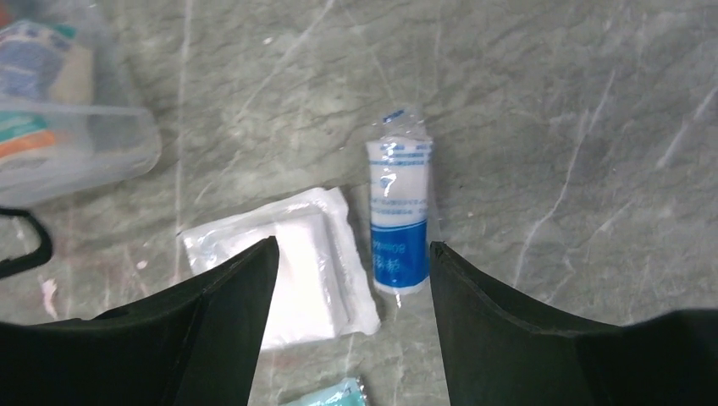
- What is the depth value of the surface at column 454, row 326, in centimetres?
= 10.4
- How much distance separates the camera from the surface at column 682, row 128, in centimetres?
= 19.1
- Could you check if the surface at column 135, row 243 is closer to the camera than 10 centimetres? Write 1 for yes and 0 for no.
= 0
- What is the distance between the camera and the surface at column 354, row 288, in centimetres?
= 21.8
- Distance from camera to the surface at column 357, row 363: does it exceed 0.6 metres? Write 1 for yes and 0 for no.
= 0
